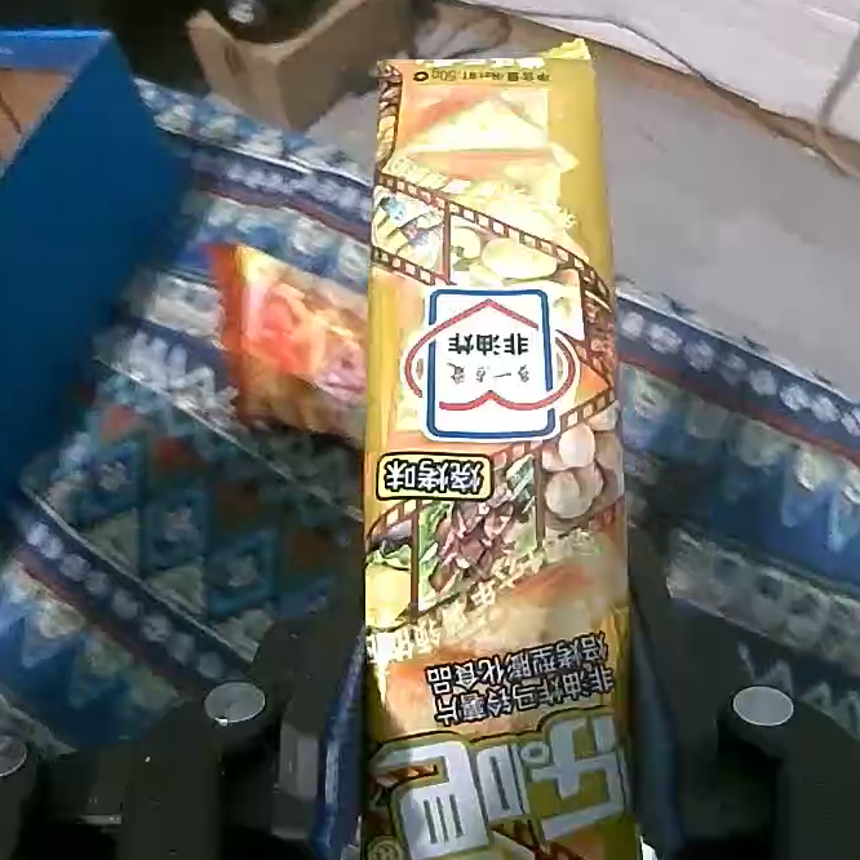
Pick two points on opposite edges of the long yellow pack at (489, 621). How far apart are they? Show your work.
Real size ≈ 3.2 cm
Opposite edges: (367, 621), (626, 621)
Size in pixels = 626 − 367 = 259 px
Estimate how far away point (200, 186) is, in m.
0.402
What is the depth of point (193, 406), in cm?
32.6
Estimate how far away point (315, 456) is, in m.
0.325
